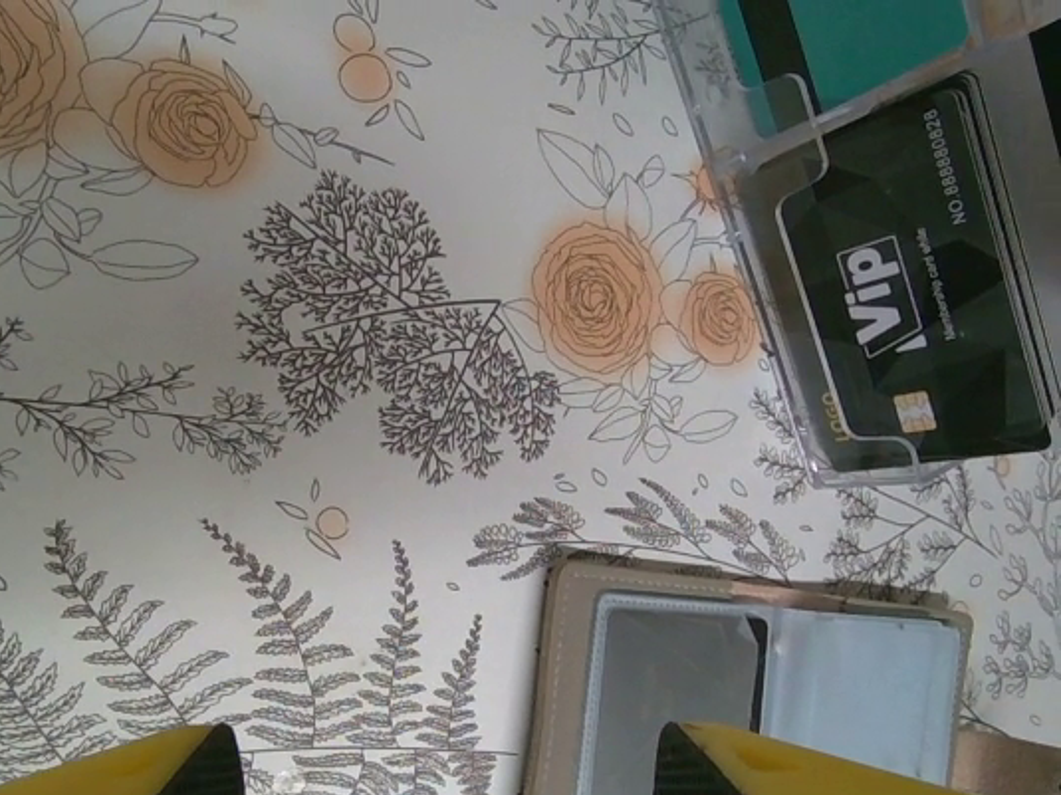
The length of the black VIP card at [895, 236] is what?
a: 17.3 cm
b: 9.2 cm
b
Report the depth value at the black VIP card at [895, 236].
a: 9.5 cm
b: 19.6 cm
b
